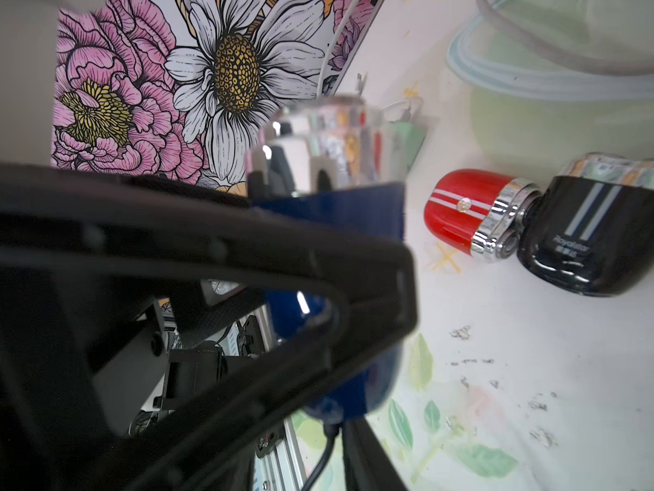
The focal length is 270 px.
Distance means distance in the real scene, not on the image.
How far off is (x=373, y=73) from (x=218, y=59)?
0.240 meters

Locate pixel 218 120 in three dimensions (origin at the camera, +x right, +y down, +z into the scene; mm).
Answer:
(-190, -199, 462)

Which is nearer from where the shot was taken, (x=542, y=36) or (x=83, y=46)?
(x=542, y=36)

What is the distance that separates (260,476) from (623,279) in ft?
1.474

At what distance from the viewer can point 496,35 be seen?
26.1 cm

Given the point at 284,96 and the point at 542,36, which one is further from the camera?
the point at 284,96

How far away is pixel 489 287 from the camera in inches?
8.72

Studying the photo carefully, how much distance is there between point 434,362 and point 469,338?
3.5 centimetres

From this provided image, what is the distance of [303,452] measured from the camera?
325mm

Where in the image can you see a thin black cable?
(321, 465)

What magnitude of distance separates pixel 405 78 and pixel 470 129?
11.7cm

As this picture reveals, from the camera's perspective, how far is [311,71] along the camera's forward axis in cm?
47.9

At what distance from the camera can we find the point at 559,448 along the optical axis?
0.174 meters

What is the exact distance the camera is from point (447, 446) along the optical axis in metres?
0.217

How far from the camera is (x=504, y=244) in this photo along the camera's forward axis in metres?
0.196

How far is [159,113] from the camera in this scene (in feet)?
1.384

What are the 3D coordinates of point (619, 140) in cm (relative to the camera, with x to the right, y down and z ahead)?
(17.3, -5.8, 18.8)

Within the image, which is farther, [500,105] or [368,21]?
[368,21]
